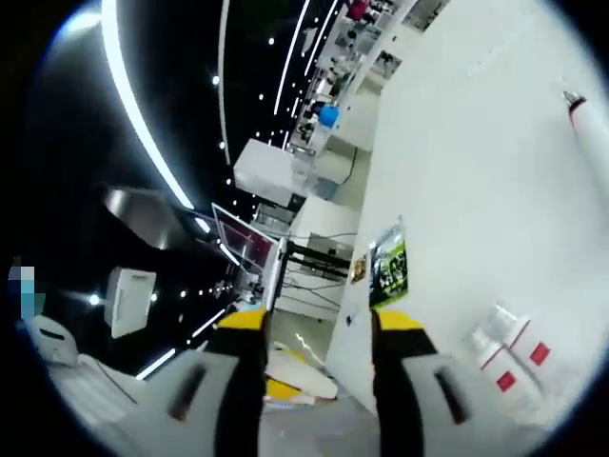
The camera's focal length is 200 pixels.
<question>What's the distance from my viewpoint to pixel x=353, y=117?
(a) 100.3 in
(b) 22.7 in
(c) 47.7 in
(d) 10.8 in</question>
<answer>a</answer>
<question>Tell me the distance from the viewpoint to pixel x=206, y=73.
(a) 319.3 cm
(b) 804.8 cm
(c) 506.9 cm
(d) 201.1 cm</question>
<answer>d</answer>
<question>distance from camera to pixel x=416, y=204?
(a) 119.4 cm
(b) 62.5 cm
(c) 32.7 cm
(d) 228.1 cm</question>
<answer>c</answer>
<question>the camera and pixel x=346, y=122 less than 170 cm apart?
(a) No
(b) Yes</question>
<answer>a</answer>
